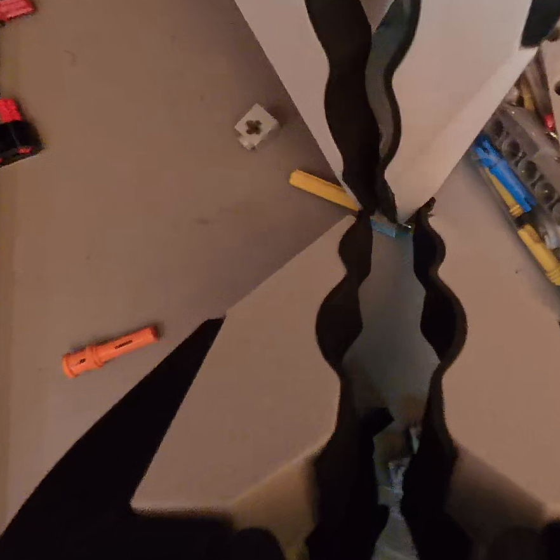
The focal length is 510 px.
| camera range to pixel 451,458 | 6.7 centimeters |
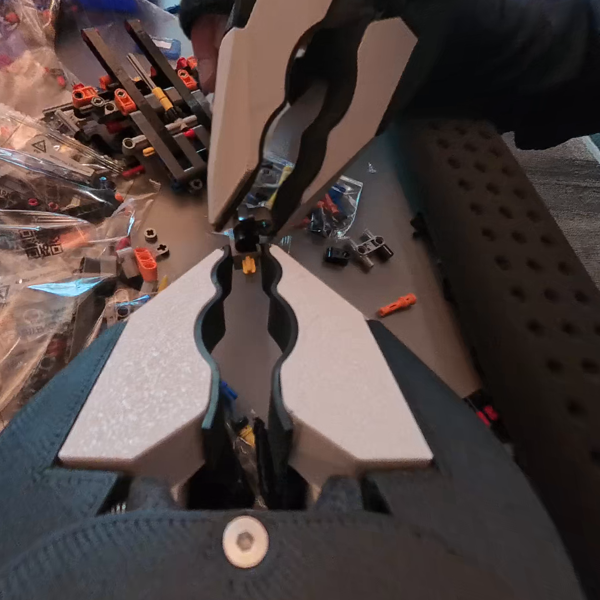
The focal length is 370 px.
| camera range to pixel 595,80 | 33.2 centimeters |
